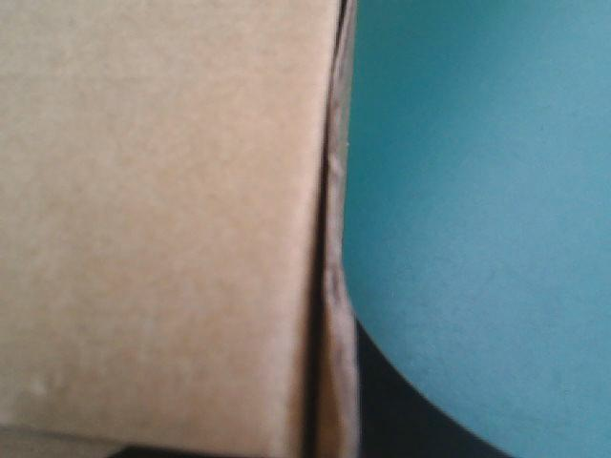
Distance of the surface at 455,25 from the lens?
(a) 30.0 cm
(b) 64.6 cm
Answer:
a
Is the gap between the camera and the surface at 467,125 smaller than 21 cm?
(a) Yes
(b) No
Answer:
b
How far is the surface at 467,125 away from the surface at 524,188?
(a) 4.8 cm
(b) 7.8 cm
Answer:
a
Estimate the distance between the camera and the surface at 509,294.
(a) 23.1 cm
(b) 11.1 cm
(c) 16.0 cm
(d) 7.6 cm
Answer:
a
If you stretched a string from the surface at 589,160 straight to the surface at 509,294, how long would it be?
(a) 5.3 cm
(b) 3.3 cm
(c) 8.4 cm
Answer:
c
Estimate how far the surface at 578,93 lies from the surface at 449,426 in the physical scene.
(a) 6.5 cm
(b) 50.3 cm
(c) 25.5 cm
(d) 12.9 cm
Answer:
c
